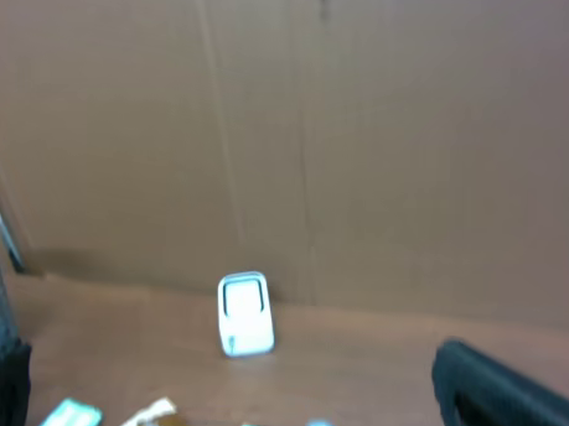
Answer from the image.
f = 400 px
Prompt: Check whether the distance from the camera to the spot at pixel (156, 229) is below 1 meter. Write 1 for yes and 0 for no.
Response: 1

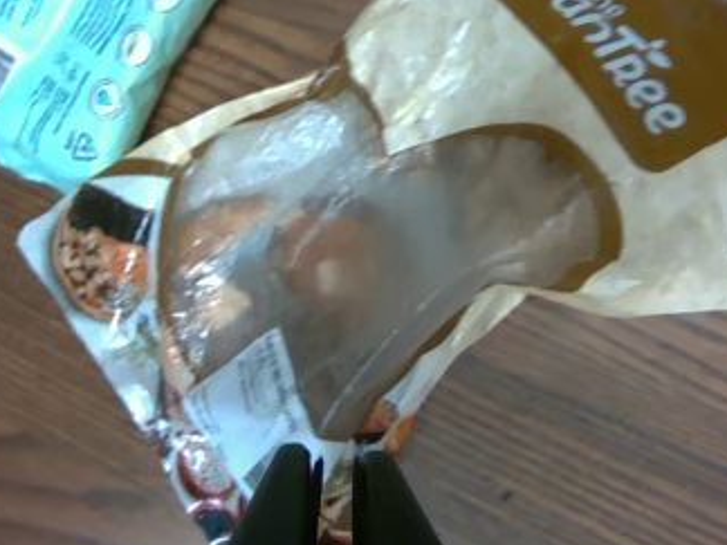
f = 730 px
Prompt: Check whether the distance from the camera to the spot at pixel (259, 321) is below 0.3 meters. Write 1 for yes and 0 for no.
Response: 1

